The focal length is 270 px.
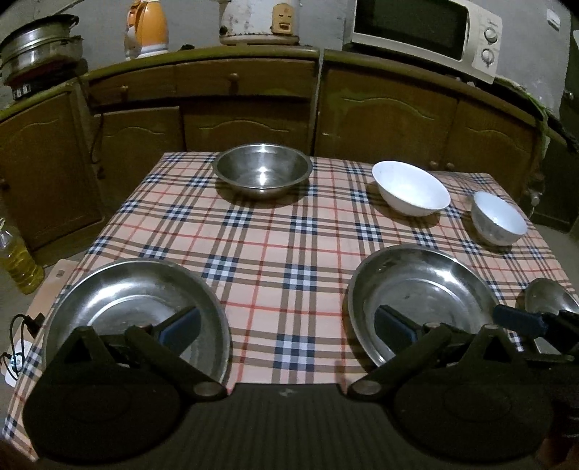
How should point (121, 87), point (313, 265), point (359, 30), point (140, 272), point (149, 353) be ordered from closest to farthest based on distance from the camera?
point (149, 353), point (140, 272), point (313, 265), point (359, 30), point (121, 87)

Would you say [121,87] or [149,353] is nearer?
[149,353]

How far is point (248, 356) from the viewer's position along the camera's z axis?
0.849ft

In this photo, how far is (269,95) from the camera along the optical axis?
0.646 metres

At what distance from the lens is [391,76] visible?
1.841 ft

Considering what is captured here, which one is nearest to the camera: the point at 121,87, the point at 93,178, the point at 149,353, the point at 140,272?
the point at 149,353

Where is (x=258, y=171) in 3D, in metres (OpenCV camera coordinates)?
(-0.056, -0.143, 0.500)

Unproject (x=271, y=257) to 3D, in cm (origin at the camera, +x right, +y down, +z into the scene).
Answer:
(-2.2, 1.4, 36.1)

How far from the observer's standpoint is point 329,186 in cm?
50.2

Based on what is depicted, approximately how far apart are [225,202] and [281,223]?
0.108m

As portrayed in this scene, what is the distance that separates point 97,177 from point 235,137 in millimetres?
607

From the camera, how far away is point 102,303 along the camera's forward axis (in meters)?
0.268

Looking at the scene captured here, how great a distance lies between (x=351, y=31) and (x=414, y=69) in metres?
0.202

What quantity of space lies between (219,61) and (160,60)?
191mm

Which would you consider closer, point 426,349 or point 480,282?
point 426,349

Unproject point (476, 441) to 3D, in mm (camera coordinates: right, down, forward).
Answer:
(39, 40, 34)

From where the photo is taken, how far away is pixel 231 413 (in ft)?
0.169

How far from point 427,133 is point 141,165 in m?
0.914

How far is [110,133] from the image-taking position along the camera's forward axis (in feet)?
2.373

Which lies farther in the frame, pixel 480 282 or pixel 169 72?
pixel 169 72

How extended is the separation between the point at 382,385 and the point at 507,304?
0.407m

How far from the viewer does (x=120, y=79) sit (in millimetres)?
596

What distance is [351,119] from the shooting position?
2.157 feet
